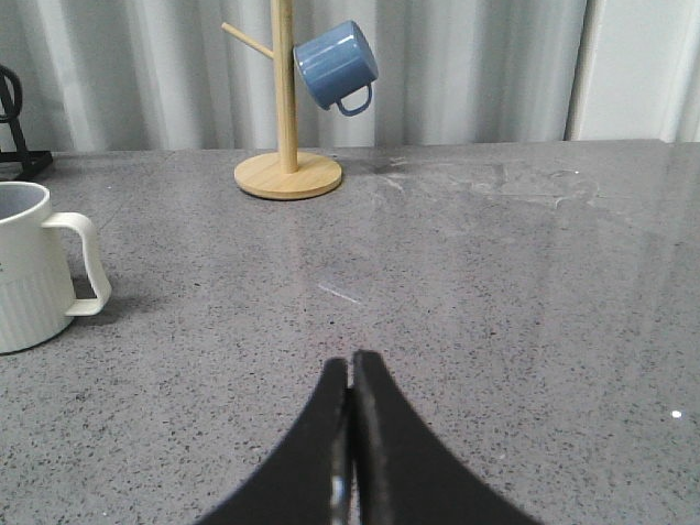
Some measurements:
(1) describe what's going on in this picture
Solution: a dark gripper reaches in from the bottom over a grey speckled tabletop that's mostly empty. a white mug sits at the left edge, and a blue mug hangs on a wooden stand toward the back. behind the table is a pale, ridged backdrop, and part of something black shows at the far left.
(2) Depth to the cup seen at x=32, y=279, please. Use cm.
Solution: 35.7 centimeters.
(3) Tell me which of the point at x=472, y=67 and the point at x=518, y=441 sits nearer to the lens.
Solution: The point at x=518, y=441.
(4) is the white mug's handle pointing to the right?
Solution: yes, it points right
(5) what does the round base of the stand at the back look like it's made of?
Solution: it looks like it's made of light-colored wood.
(6) Is distance camera to the point at x=527, y=318 smaller than 50 centimeters?
Solution: Yes.
